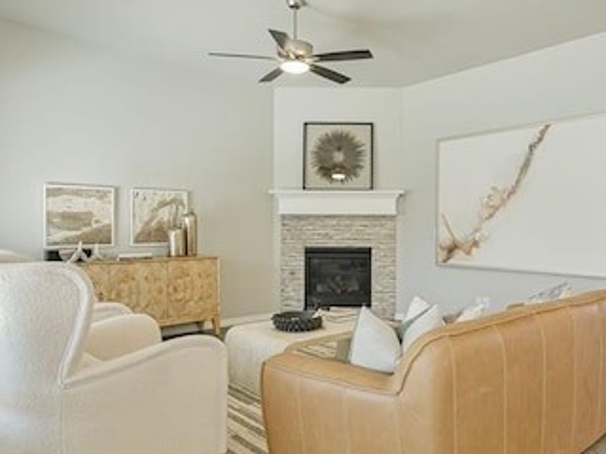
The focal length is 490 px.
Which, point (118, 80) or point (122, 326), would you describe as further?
point (118, 80)

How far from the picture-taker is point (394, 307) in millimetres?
6279

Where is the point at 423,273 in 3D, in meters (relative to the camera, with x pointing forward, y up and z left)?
(5.99, -0.59, -1.54)

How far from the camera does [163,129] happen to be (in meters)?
5.77

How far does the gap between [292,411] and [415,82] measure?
4878mm

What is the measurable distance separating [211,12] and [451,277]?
146 inches

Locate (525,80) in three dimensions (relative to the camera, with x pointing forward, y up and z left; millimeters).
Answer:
(4835, 1515, -2325)

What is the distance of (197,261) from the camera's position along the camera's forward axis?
546 cm

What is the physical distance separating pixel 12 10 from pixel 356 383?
4.57m

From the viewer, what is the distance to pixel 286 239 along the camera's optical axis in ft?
21.1

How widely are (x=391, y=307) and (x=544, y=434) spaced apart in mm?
4249

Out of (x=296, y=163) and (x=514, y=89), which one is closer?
(x=514, y=89)

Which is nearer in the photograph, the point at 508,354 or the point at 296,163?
the point at 508,354

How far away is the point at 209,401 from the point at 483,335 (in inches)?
47.4

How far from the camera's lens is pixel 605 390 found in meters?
2.44

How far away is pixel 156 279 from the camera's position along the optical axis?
5213 mm

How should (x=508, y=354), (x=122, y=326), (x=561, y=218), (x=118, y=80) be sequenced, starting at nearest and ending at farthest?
(x=508, y=354) < (x=122, y=326) < (x=561, y=218) < (x=118, y=80)

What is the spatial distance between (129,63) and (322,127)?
89.1 inches

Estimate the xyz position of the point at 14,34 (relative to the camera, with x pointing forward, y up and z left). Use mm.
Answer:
(4974, 1731, 2540)

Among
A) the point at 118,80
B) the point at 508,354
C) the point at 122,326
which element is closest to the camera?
the point at 508,354

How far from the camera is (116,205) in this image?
215 inches

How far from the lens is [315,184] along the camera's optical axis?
639 centimetres

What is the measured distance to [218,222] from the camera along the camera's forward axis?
242 inches
